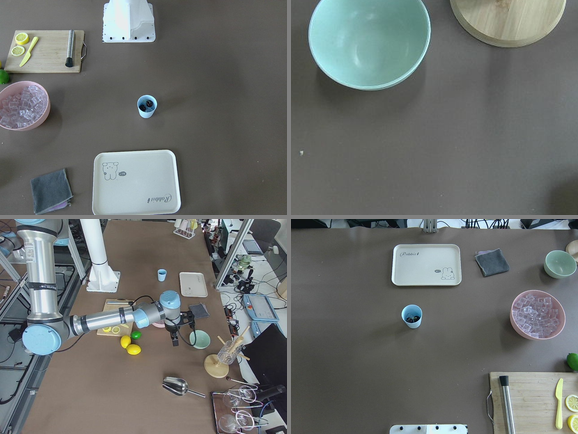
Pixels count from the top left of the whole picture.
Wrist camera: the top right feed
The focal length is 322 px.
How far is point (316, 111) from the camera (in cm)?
39.4
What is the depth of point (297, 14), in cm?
42.1
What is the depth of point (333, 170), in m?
0.380
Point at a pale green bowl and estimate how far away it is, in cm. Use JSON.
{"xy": [367, 30], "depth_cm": 40.3}
